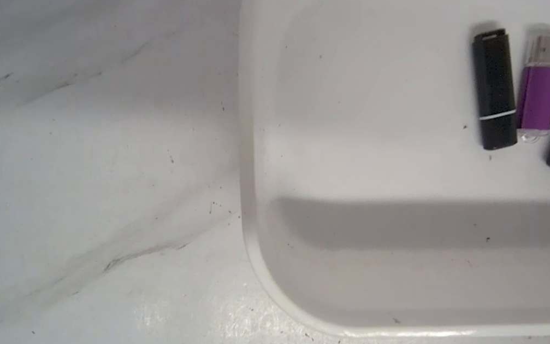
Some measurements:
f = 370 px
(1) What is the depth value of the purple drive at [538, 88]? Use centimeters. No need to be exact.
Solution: roughly 20 centimeters
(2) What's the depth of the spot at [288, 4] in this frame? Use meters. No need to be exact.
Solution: roughly 0.20 meters
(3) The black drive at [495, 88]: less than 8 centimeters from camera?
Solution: no
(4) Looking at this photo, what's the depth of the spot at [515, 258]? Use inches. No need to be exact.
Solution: roughly 9 inches
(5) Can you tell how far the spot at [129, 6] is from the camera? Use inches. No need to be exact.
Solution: roughly 8 inches
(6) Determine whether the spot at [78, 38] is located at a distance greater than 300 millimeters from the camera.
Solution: no
